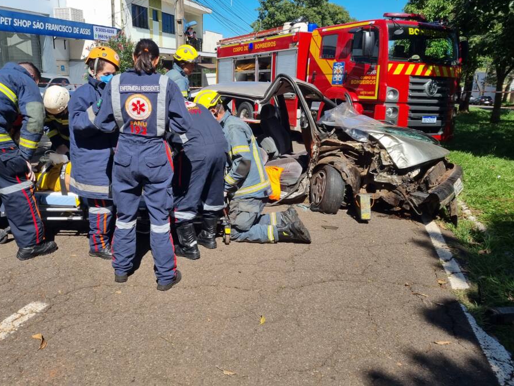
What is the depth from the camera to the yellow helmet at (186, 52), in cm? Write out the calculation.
Edge pixels: (173, 55), (198, 55)
Real size parallel to the image plane ≈ 33.0 cm
Size in pixels = 198 - 173 = 25 px
Focal length ≈ 410 px
Distance from the camera = focal length * real size / size in pixels = 410 * 33.0 / 25 = 541.2 cm
